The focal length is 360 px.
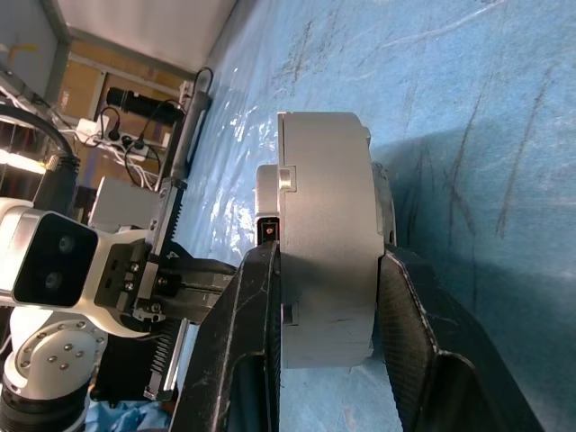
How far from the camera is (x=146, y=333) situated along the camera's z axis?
196mm

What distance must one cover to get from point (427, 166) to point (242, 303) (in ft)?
0.302

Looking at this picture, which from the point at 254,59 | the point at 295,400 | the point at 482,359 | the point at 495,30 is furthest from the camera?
the point at 254,59

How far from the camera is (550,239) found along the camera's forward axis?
8.5 cm

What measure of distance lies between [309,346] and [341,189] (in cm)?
4.4

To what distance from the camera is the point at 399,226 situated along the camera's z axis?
0.454 ft

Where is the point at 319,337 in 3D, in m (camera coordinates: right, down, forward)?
(0.009, 0.033, 0.097)

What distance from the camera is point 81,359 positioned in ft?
0.883

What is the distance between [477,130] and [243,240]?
0.230m

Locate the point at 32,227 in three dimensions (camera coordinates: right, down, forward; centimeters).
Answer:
(-11.0, 0.5, 15.3)

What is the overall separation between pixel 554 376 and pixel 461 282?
0.033m

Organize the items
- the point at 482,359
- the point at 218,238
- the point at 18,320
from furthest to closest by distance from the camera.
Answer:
the point at 218,238, the point at 18,320, the point at 482,359

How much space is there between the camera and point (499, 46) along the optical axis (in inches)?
4.47

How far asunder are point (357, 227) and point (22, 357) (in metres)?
0.274

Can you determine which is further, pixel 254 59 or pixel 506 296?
pixel 254 59

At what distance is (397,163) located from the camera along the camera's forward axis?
14.7cm

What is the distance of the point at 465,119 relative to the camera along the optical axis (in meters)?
0.119

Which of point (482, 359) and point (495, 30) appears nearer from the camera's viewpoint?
point (482, 359)

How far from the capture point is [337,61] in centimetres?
23.1

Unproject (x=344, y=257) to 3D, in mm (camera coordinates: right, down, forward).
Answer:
(15, 10, 88)

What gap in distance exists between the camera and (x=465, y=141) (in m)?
0.116

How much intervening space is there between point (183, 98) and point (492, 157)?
35.67 inches
